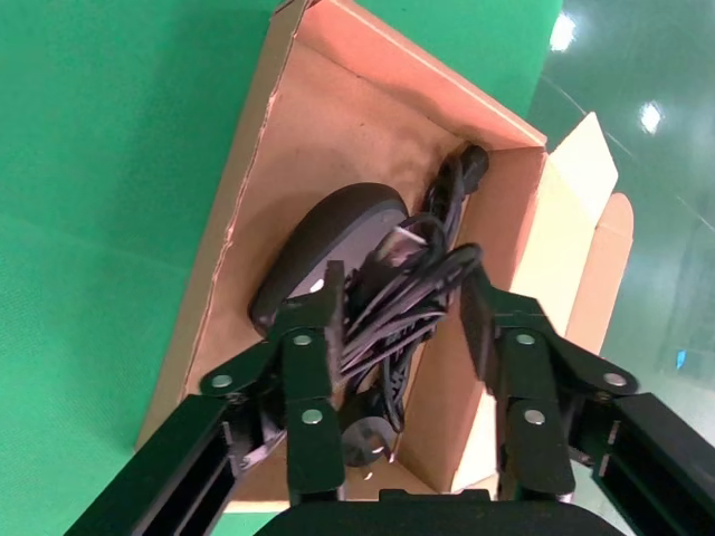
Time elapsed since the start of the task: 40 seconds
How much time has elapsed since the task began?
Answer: 40 seconds have elapsed since the task began.
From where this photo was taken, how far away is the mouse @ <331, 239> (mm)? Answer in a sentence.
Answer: It's about 242mm away.
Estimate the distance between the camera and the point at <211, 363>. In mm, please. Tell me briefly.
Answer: Somewhere near 239mm.
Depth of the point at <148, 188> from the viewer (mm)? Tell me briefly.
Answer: 216mm or so.
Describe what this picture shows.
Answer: A black robotic gripper reaches over an open cardboard box holding a dark rounded device and a bundle of black cable, set on a green surface.
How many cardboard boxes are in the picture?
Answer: There is one cardboard box.
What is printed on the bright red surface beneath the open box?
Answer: The surface is green, with no visible print.
